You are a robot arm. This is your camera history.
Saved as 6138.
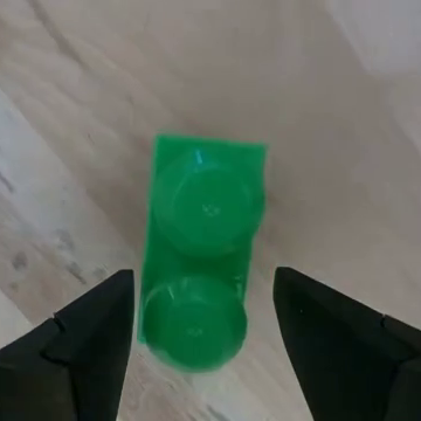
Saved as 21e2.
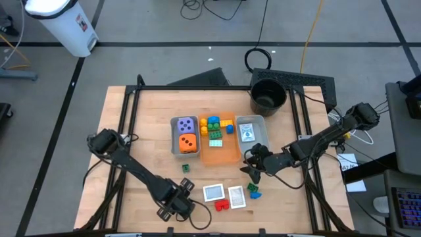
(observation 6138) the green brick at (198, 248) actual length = 6 centimeters
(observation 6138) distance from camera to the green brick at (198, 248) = 9 centimeters
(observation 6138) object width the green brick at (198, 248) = 3 centimeters
